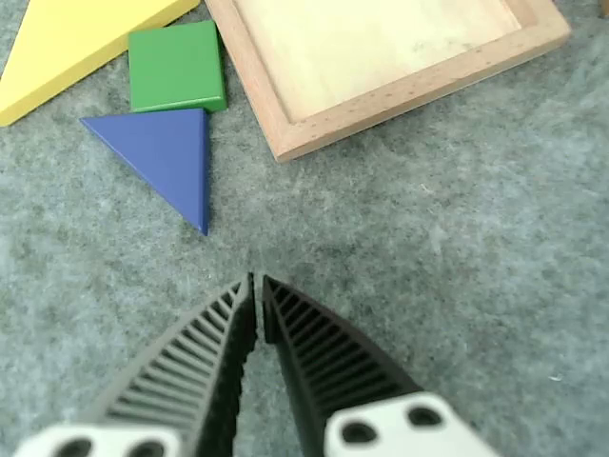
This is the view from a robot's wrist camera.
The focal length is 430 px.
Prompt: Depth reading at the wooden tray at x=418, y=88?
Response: 14.7 cm.

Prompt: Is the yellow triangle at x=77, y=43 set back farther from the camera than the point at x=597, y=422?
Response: Yes.

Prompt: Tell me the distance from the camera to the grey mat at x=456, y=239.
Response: 14.3 cm.

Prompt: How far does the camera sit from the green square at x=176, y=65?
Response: 15.4 cm.

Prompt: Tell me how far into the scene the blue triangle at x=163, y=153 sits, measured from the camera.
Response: 14.6 cm.

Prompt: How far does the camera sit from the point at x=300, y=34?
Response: 16.1 cm.

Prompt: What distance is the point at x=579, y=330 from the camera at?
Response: 13.4 cm.

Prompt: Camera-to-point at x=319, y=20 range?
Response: 16.2 cm.

